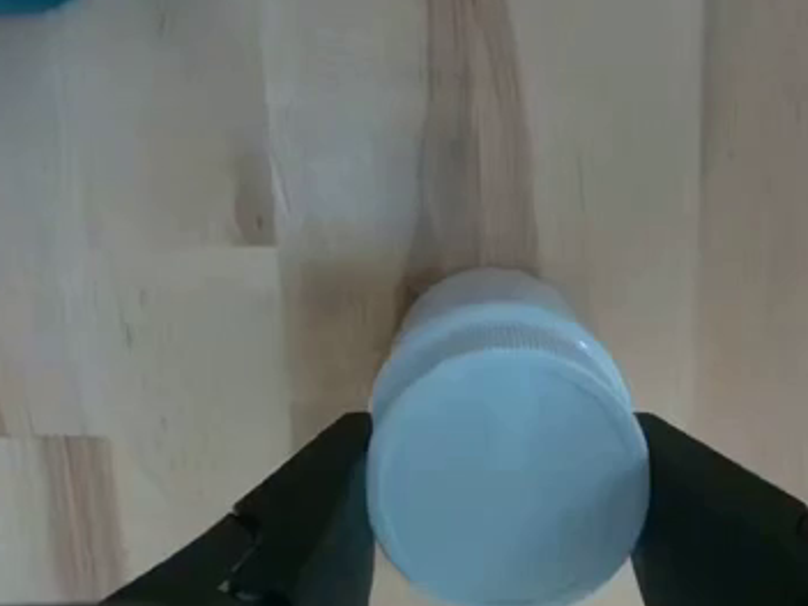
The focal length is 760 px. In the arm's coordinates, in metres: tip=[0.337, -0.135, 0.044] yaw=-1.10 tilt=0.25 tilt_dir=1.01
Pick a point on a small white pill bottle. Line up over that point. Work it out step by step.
Small white pill bottle: at (505, 471)
Spot straight below the gripper: (515, 457)
Offset right in the image ≈ 0.000 m
Offset up in the image ≈ 0.004 m
Image right, in the arm's axes = (cos(yaw), sin(yaw)) = (cos(-1.10), sin(-1.10)) = (0.454, -0.891)
Image up, in the arm's axes = (-sin(yaw), cos(yaw)) = (0.891, 0.454)
Move = offset right × image right + offset up × image up = 0.000 × (0.454, -0.891) + 0.004 × (0.891, 0.454) = (0.004, 0.002) m
New position = tip + move = (0.337, -0.135) + (0.004, 0.002) = (0.341, -0.133) m
Distance to move = √(0.004² + 0.002²) = 0.004 m
Lined up to begin with (within 0.02 m)? 0.004 < 0.02, so yes
